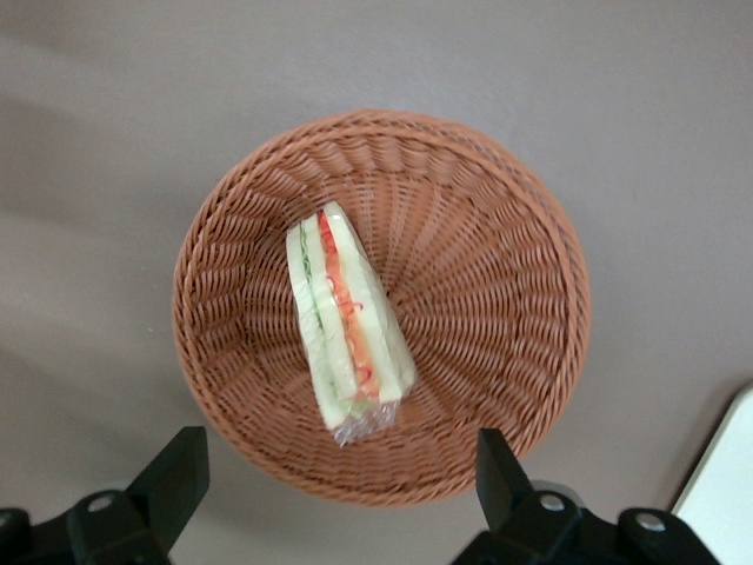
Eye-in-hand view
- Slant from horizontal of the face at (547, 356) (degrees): 66 deg
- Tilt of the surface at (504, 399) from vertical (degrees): 28 deg
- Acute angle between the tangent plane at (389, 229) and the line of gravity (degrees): 86 deg
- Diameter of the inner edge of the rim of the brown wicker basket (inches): 10.8 inches
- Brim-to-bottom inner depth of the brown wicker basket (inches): 1.8 inches
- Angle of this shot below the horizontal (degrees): 76 deg
